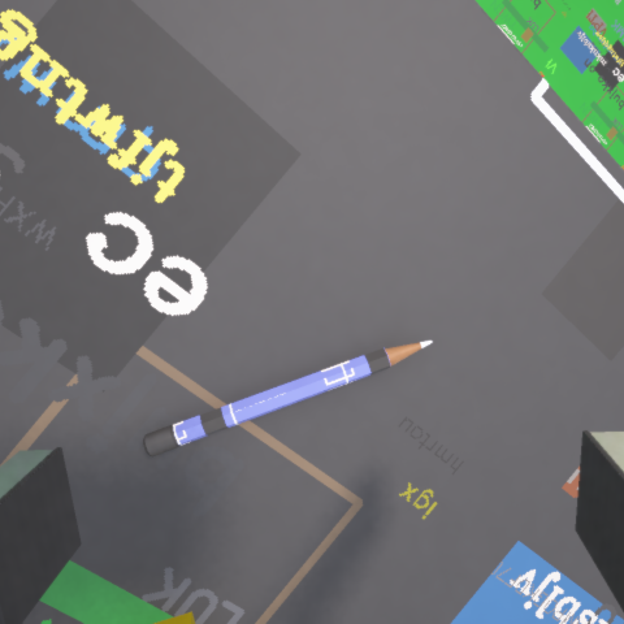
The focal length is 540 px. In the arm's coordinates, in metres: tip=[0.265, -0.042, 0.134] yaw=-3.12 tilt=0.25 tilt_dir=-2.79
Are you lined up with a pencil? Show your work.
Pencil: pixel (276, 398)
Spot straight below the gripper: (284, 368)
Offset right in the image ≈ -0.004 m
Offset up in the image ≈ -0.008 m
Image right, in the arm's axes = (cos(yaw), sin(yaw)) = (cos(-3.12), sin(-3.12)) = (-1.000, -0.022)
Image up, in the arm's axes = (-sin(yaw), cos(yaw)) = (0.022, -1.000)
Move = offset right * image right + offset up * image up = -0.004 * (-1.000, -0.022) + (-0.008) * (0.022, -1.000) = (0.004, 0.008) m
New position = tip + move = (0.265, -0.042) + (0.004, 0.008) = (0.269, -0.034) m
Distance to move = sqrt(0.004^2 + 0.008^2) = 0.009 m
Lined up (within 0.02 m)? 0.009 < 0.02, so yes
